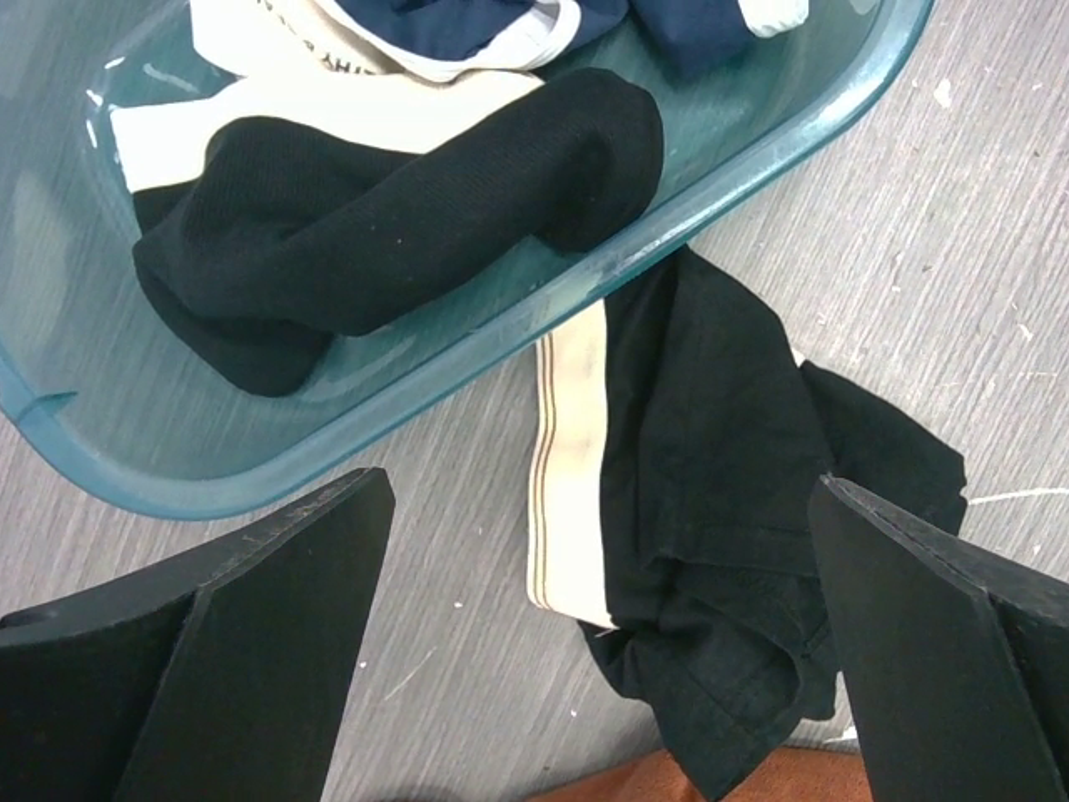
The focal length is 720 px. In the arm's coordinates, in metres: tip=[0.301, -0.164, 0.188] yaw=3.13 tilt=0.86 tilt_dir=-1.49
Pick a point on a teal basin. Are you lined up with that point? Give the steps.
Teal basin: pixel (812, 116)
Going straight down, the gripper lands at: (637, 443)
Gap right in the picture: about 0.058 m
Gap up in the picture: about 0.107 m
Picture right, in the arm's axes = (cos(yaw), sin(yaw)) = (cos(3.13), sin(3.13)) = (-1.000, 0.012)
Picture up, in the arm's axes = (-sin(yaw), cos(yaw)) = (-0.012, -1.000)
Move = gap right * picture right + gap up * picture up = 0.058 * (-1.000, 0.012) + 0.107 * (-0.012, -1.000) = (-0.059, -0.106) m
Target = tip + move = (0.301, -0.164) + (-0.059, -0.106) = (0.242, -0.270) m
Length of the move = sqrt((-0.059)^2 + (-0.106)^2) = 0.121 m
Lined up (within 0.02 m)? 0.121 >= 0.02, so no
